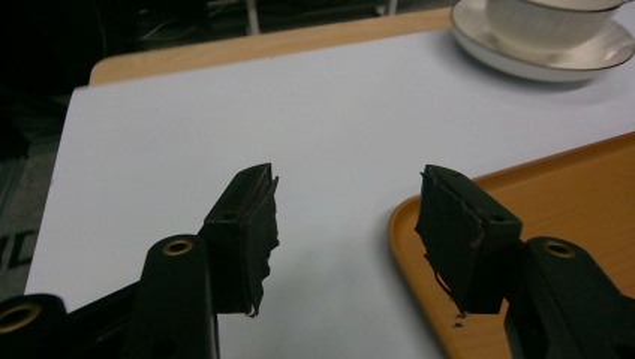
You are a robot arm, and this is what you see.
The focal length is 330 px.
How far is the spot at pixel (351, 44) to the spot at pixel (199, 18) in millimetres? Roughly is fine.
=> 1373
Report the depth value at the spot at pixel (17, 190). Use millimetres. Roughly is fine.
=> 1079
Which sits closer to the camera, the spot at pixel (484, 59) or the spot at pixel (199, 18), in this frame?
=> spot at pixel (484, 59)
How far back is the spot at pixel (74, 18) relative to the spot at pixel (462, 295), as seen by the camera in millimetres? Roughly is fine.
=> 979
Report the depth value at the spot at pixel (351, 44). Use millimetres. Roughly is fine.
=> 382
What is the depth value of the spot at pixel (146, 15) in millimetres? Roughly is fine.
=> 1813
